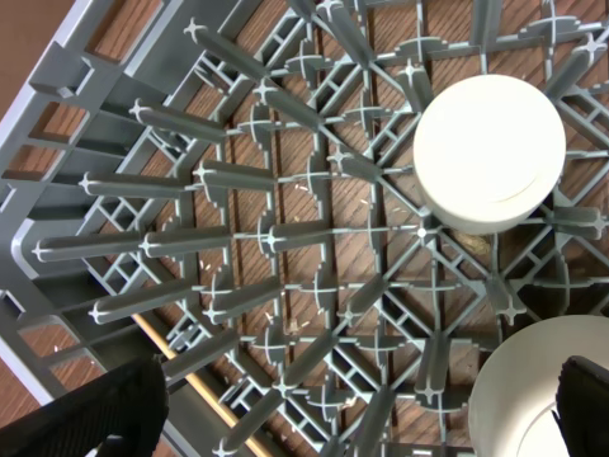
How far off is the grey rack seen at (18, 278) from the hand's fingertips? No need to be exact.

~30 cm

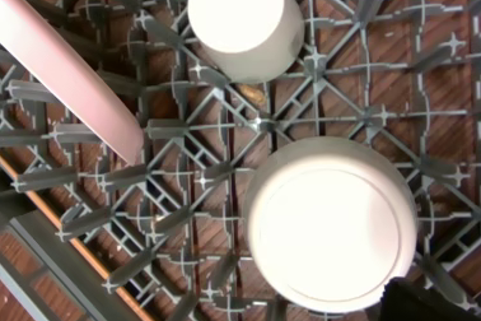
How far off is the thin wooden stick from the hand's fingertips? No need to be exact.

~36 cm

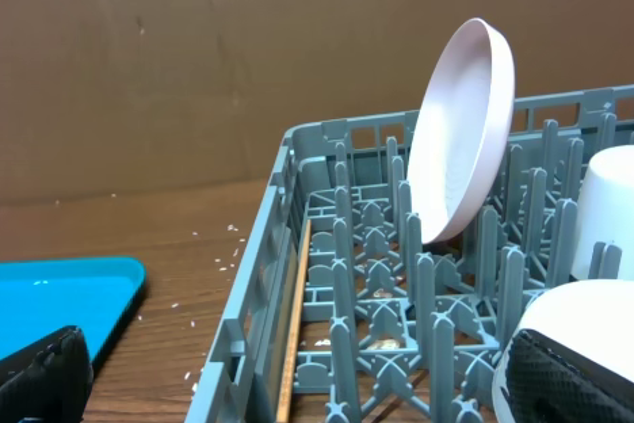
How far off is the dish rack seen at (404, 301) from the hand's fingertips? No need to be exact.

~27 cm

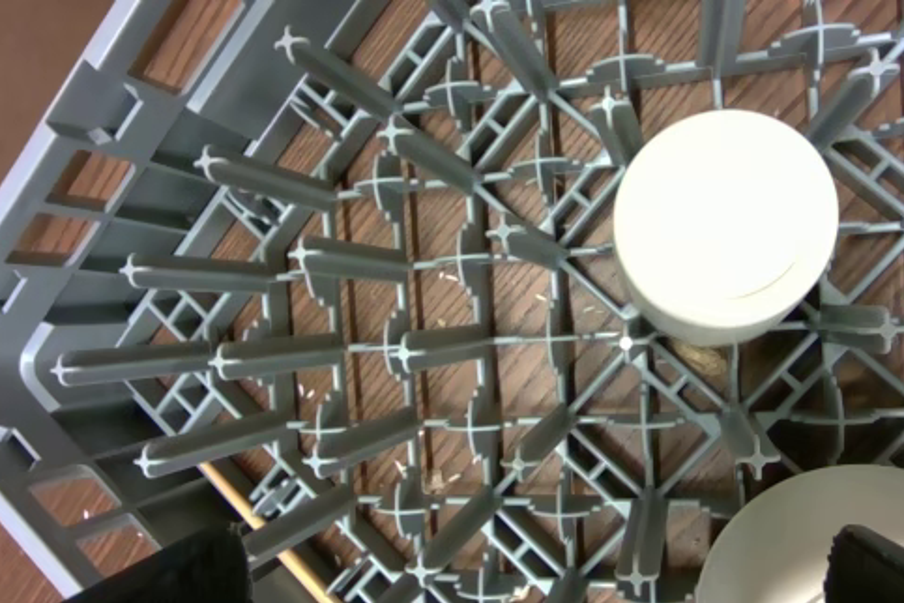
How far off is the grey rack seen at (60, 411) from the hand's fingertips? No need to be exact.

~30 cm

